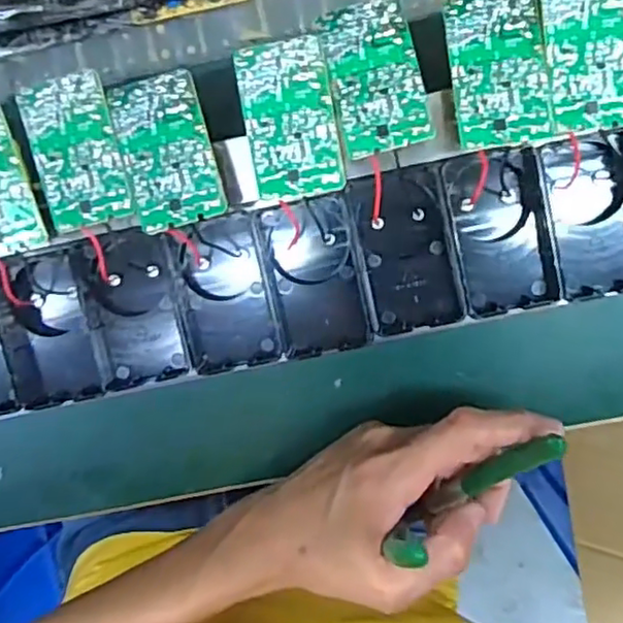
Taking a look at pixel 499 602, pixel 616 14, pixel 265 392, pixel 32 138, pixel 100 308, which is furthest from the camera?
pixel 499 602

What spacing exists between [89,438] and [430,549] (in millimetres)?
207

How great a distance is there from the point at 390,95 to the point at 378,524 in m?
0.20

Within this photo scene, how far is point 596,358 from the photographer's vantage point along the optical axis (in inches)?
14.92

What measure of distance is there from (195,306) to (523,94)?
0.17 metres

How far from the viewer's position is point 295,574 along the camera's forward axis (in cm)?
34.7

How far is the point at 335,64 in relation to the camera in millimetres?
274

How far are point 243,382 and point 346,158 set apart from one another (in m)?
0.17

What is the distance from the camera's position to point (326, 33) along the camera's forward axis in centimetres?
27.3

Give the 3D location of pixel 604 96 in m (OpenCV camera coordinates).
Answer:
(0.118, -0.086, 0.262)

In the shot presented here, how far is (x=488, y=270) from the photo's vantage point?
0.31 meters

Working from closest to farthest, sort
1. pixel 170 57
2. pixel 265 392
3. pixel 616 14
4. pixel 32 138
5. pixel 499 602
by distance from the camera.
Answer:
pixel 616 14 < pixel 32 138 < pixel 170 57 < pixel 265 392 < pixel 499 602

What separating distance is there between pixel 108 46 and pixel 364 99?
0.522 ft

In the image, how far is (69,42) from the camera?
13.66 inches

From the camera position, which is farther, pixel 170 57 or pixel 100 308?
pixel 170 57

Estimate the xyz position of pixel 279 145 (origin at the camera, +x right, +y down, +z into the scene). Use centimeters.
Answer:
(-1.4, -7.0, 27.6)

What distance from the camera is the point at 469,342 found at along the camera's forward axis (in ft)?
1.25

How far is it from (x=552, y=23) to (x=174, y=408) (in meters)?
0.28

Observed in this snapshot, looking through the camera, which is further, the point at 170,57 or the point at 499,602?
the point at 499,602

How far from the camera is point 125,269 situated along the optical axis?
0.32 metres

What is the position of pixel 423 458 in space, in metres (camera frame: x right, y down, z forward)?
(0.053, 0.070, 0.321)

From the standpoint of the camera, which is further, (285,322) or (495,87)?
(285,322)

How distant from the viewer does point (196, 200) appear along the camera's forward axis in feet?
0.92
